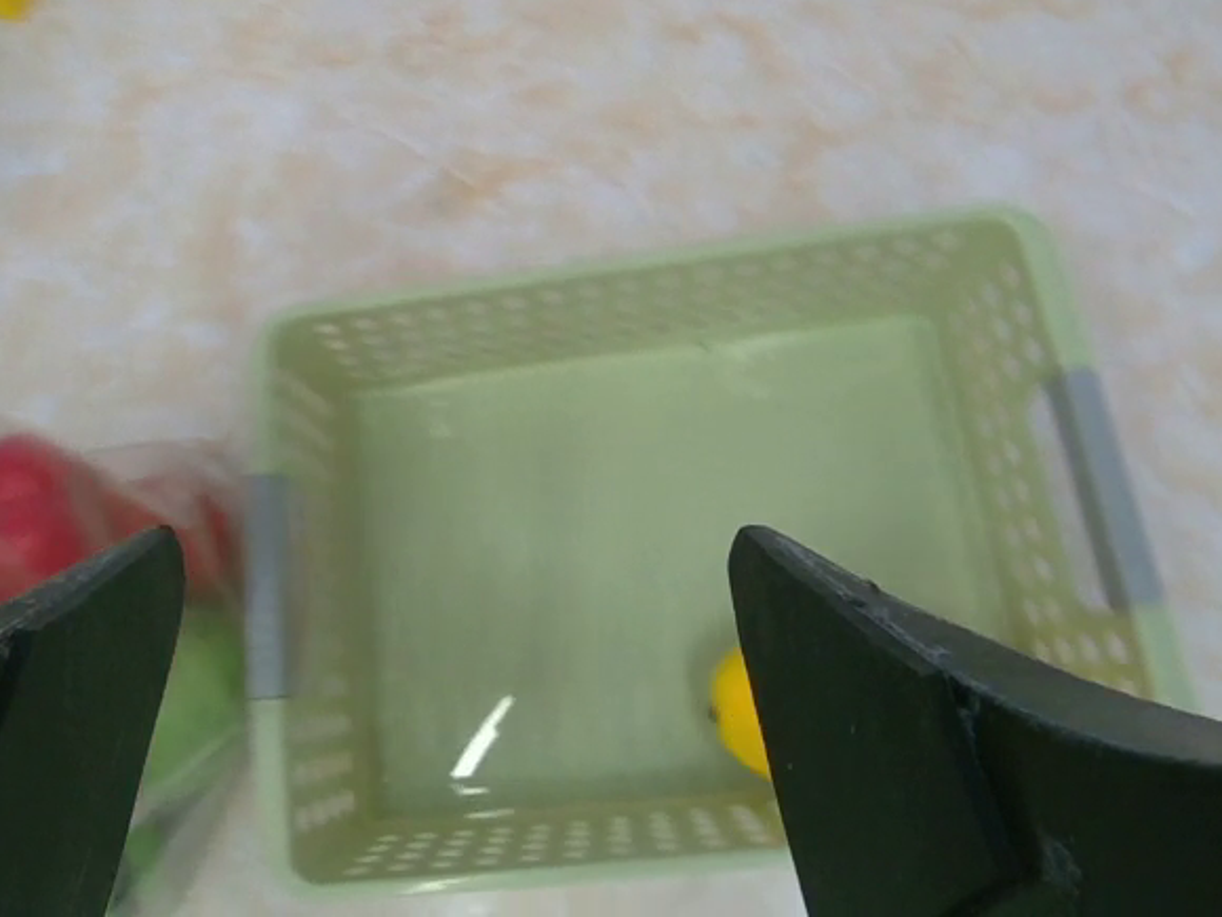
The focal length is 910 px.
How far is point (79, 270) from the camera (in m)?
0.47
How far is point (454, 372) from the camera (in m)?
0.41
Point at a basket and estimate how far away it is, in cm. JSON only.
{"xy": [534, 437], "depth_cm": 41.1}
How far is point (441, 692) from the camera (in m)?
0.39
